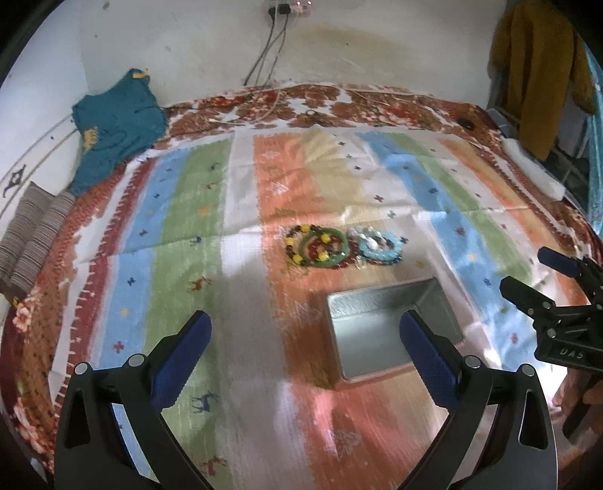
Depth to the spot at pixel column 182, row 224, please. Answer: about 374 mm
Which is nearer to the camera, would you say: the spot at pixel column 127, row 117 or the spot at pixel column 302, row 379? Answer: the spot at pixel column 302, row 379
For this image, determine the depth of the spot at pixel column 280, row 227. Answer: about 371 mm
